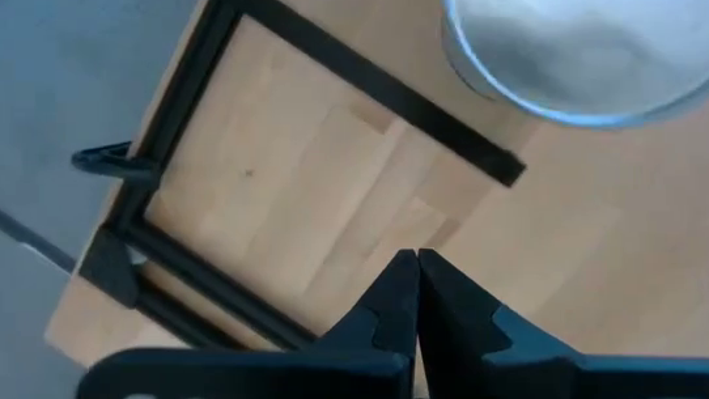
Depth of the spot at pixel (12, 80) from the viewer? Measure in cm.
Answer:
Around 127.7 centimeters
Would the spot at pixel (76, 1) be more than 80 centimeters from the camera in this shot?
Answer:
Yes
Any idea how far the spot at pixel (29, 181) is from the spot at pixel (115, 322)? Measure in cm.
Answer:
Around 121.0 centimeters
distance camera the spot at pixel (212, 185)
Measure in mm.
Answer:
Around 383 millimeters
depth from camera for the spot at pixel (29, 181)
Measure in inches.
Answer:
Around 53.5 inches
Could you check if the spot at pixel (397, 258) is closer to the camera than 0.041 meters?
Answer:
No
